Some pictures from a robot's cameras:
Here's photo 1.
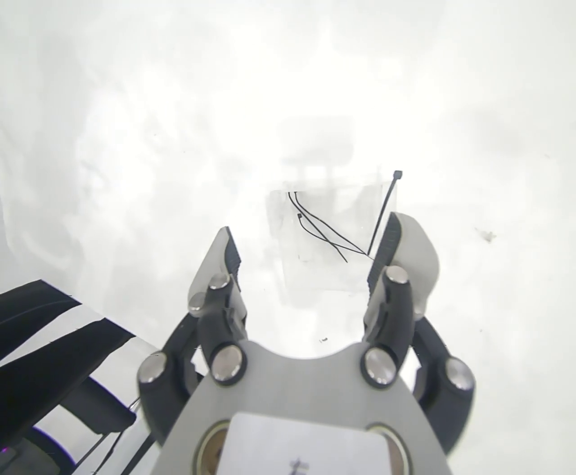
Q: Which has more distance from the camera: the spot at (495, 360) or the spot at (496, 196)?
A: The spot at (495, 360).
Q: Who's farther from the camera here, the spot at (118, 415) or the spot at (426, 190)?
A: The spot at (118, 415).
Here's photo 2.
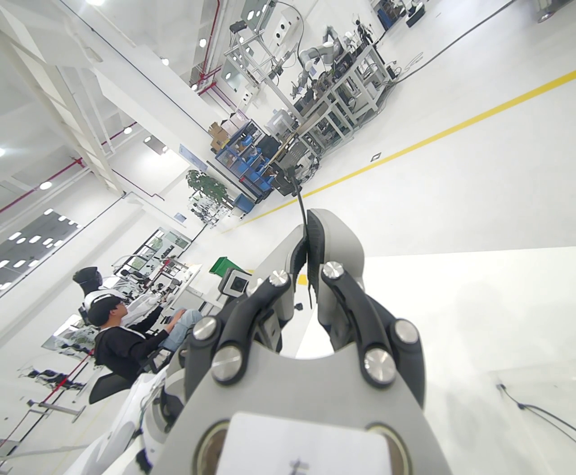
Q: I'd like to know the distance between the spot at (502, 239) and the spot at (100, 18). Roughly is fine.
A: 7375mm.
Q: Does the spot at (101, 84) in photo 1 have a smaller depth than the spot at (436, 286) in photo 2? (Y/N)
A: Y.
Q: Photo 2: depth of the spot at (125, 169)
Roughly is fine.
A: 6271mm.
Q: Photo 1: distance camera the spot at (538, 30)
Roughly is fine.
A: 125mm.
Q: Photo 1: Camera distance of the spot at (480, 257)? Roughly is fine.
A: 181mm.
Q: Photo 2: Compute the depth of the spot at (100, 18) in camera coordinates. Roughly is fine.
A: 4066mm.
